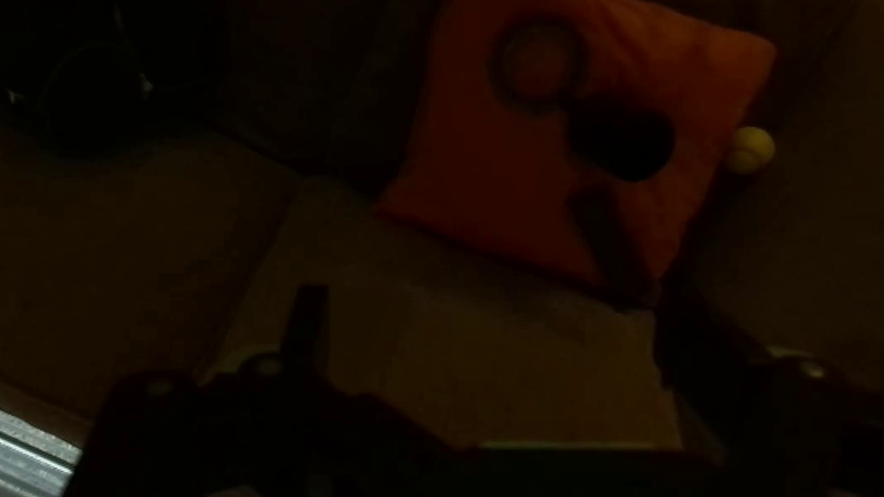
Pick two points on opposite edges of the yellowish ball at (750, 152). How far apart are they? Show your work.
Physical size ≈ 6.1 cm
Opposite edges: (743, 175), (759, 128)
Apparent size = √((759 − 743)² + (175 − 128)²) = 50 px
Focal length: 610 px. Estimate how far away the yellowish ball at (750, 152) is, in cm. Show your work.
Depth = focal length × physical size ÷ apparent size = 610 × 6.1 ÷ 50 = 74.4 cm
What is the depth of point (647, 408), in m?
0.793
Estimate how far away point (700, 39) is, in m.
0.708
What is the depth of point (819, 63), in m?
0.759
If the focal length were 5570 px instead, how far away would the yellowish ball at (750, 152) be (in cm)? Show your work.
Depth = focal length × physical size ÷ apparent size = 5570 × 6.1 ÷ 50 = 679.5 cm
